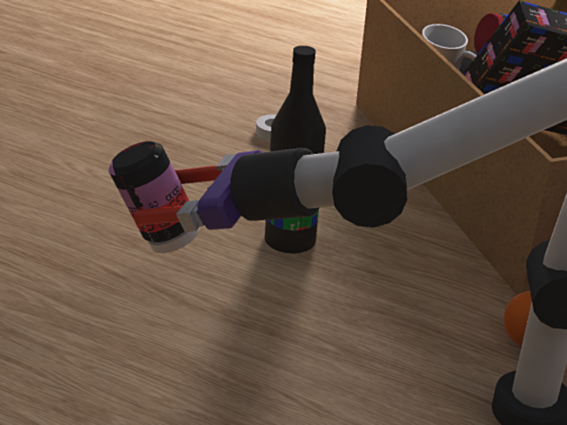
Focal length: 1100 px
Estimate, in the real 3D scene, the distance from the jar @ (151, 190) to pixel (528, 211). Roughly is fine.
My estimate is 0.6 m.
Quick one: depth of the jar @ (151, 190)? Roughly is fine.
Depth: 1.2 m.
Could you estimate how far pixel (451, 377) is from the camera? Roughly is fine.
Around 1.4 m.
quick q: pixel (396, 356) farther from cam than pixel (397, 49)? Yes or no?
no
Along the viewing direction, how far away is pixel (551, 160)? Roughly is fine.
The depth is 1.4 m.
distance from camera to pixel (563, 363)? Roughly is fine.
Close to 1.3 m.
From this vantage point, how far off is pixel (528, 211)? Roughly is fine.
Close to 1.5 m.
